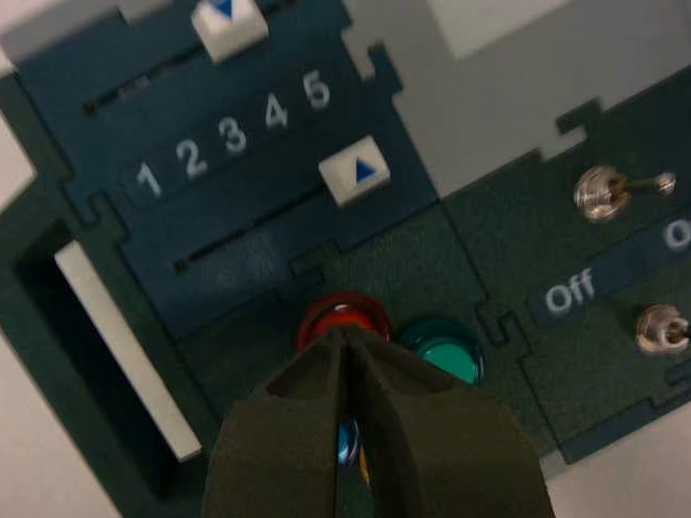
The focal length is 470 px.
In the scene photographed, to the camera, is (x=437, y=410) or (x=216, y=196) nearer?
(x=437, y=410)

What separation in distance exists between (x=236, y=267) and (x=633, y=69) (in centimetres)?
14.4

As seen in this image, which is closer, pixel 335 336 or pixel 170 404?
pixel 335 336

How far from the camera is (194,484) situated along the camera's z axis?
16.0 centimetres

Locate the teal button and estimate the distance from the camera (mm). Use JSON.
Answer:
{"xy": [445, 352], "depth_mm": 151}

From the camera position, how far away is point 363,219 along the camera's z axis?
0.496 feet

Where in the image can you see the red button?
(342, 315)

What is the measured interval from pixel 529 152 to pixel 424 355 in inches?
2.92

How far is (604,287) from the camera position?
0.541ft

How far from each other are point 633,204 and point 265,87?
0.418 ft

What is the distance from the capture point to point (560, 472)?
17.2 cm

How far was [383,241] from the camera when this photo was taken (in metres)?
0.153

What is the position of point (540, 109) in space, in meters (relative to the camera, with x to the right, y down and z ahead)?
(0.063, -0.048, 0.155)

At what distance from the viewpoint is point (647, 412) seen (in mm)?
174

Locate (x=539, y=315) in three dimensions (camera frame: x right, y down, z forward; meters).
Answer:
(0.065, 0.019, 0.163)

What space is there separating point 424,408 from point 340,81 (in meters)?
0.104

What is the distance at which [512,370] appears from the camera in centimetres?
16.4

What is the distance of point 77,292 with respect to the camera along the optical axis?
15.1 cm

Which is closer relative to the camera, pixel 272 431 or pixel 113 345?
pixel 272 431
